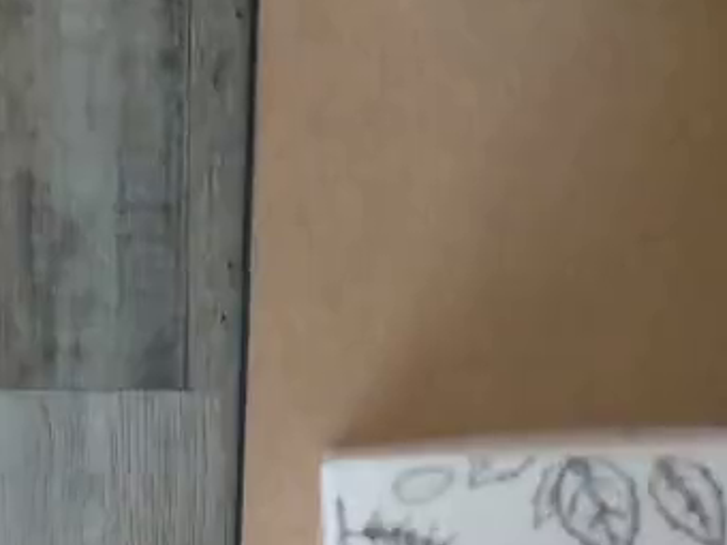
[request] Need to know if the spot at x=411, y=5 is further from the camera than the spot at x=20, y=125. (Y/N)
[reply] N
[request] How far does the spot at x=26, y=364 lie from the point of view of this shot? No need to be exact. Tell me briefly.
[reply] Estimated at 36 cm.
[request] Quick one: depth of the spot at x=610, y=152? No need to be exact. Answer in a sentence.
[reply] It's about 31 cm away.
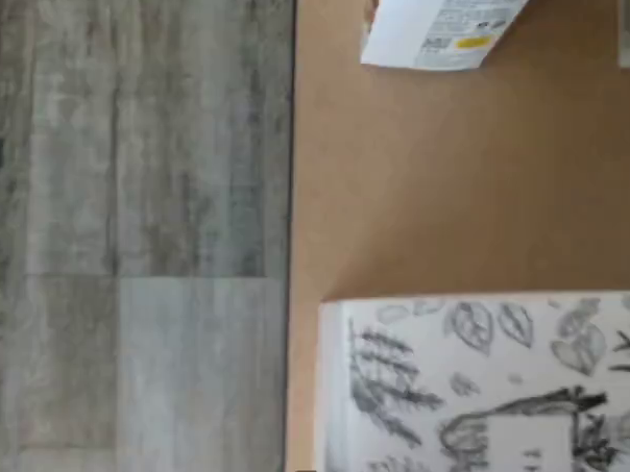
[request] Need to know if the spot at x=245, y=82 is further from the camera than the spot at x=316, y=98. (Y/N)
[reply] Y
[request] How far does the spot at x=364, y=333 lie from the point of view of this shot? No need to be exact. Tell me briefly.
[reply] Estimated at 12 cm.
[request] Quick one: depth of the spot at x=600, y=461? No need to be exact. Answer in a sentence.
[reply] It's about 11 cm away.
